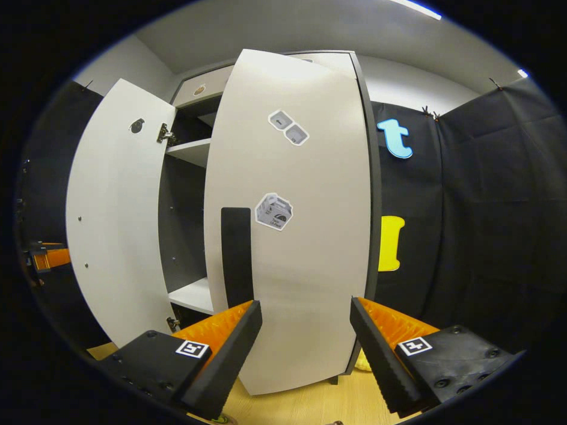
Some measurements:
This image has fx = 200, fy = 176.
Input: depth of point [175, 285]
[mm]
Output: 454 mm
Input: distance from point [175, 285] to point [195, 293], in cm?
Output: 7 cm
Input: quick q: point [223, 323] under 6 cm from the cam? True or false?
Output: false
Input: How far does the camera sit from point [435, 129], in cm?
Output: 91 cm
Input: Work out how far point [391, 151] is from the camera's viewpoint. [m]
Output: 0.96 m
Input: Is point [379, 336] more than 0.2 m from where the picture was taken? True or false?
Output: false
